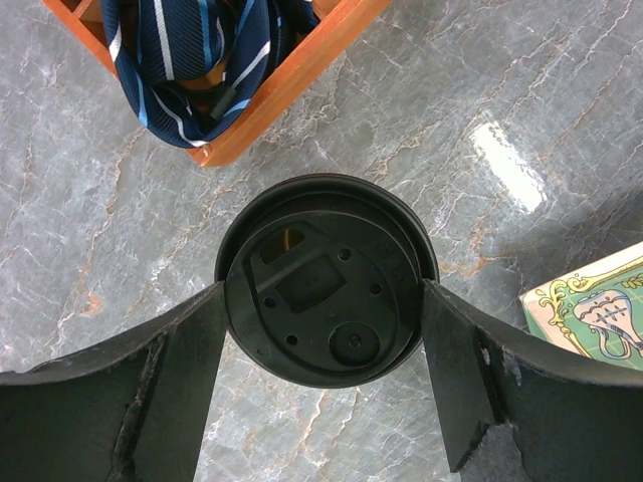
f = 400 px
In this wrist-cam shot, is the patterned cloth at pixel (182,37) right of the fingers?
No
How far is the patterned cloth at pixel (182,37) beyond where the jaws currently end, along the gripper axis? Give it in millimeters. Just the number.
90
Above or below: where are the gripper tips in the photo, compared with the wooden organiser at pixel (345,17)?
Below
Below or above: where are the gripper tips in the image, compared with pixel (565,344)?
Above
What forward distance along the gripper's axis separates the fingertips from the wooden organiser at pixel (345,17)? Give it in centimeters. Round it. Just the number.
10
